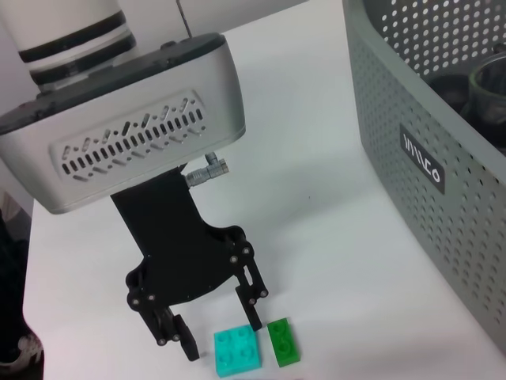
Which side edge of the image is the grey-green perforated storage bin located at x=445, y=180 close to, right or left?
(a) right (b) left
a

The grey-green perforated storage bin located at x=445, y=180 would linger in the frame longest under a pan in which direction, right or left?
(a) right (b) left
a

